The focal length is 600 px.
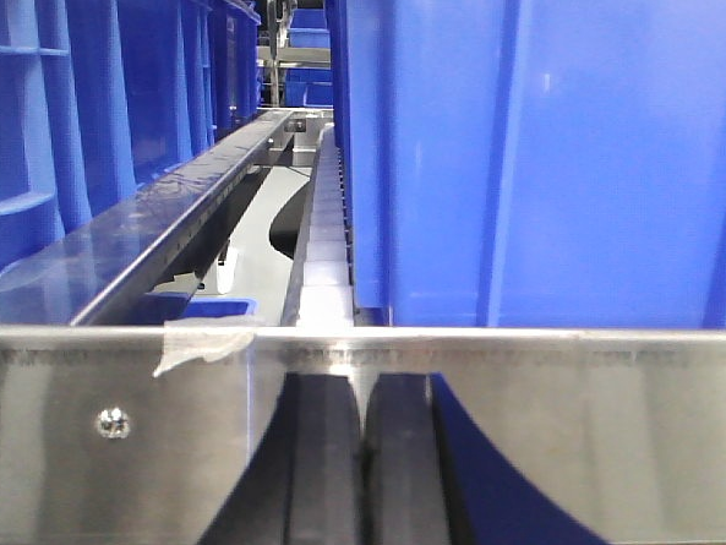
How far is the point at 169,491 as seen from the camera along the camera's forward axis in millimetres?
181

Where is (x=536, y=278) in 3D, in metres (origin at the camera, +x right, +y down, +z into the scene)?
(0.056, 0.002, 0.197)

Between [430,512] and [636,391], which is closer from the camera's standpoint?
[430,512]

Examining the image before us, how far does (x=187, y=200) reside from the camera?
13.73 inches

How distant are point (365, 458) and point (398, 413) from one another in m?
0.010

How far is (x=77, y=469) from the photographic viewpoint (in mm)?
180

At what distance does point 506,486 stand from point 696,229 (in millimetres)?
151

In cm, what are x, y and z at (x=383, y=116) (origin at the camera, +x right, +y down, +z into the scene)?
(0.7, -5.1, 19.5)

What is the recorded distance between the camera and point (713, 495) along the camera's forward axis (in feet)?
0.628

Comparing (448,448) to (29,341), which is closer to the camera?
(448,448)

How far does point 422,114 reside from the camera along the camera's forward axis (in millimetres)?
182

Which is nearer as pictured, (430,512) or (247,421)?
(430,512)

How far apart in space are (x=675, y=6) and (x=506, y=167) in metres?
0.058

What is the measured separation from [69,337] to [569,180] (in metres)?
0.157

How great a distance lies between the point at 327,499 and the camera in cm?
7.8

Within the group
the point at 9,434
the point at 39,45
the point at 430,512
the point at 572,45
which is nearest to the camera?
the point at 430,512

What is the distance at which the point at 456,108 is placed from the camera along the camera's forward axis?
179 millimetres

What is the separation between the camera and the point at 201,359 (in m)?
0.183

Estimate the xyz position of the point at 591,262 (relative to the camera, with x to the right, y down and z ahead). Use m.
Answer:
(0.074, -0.003, 0.197)

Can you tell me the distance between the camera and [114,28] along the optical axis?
30.6cm

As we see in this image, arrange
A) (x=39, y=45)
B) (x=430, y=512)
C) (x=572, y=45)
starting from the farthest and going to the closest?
1. (x=39, y=45)
2. (x=572, y=45)
3. (x=430, y=512)

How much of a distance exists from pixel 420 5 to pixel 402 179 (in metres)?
0.051

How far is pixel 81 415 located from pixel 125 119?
0.202m
